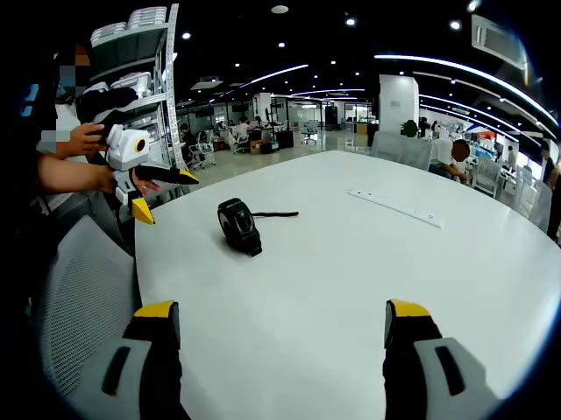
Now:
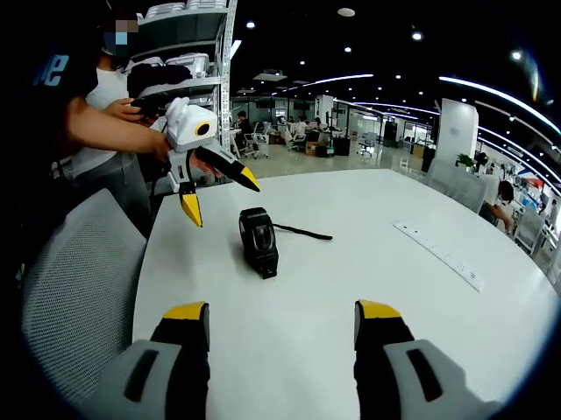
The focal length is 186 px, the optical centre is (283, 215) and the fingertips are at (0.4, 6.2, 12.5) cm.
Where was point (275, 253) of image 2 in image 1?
[256, 232]
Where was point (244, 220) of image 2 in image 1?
[223, 210]
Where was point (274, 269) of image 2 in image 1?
[259, 246]
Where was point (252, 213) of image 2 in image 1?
[229, 203]
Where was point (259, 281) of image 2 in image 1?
[248, 259]
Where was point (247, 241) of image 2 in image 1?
[230, 229]
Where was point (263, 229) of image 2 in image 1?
[243, 213]
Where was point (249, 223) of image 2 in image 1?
[229, 212]
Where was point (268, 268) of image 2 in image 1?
[254, 246]
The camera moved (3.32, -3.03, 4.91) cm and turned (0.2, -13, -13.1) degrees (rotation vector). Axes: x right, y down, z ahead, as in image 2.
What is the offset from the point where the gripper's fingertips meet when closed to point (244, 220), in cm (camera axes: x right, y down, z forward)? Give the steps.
Match in image 1: (223, 210)
Lens distortion: small
Corrected for the turn = (223, 210) rotated by (-0.2, 13, 13.1) degrees = (269, 203)
Disparity in x = 269 - 244 = 25 px
Pixels from centre = 269 - 283 = -14 px
Depth = (focal length * move right - pixels from centre * move ahead) / disparity = (186 * 3.32 - (-14) * 4.91) / 25 = (617.52 - (-68.74)) / 25 = 686.26 / 25 = 27.5 cm
Right of the camera ≈ -5.9 cm
Down from the camera ≈ 0.6 cm
Offset = (right, down, depth) - fingertips = (-5.9, 0.6, 27.5) - (0.4, 6.2, 12.5) = (-6.3, -5.6, 15.0) cm
Between the fingers? no
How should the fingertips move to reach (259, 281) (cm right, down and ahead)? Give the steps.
Match in image 1: (248, 259)
Lens distortion: too large to triangulate
Depth ≈ 27.0 cm
Right of the camera ≈ -3.6 cm
Down from the camera ≈ 10.0 cm
Offset = (right, down, depth) - fingertips = (-3.6, 10.0, 27.0) - (0.4, 6.2, 12.5) = (-4.0, 3.8, 14.5) cm
Between the fingers? no
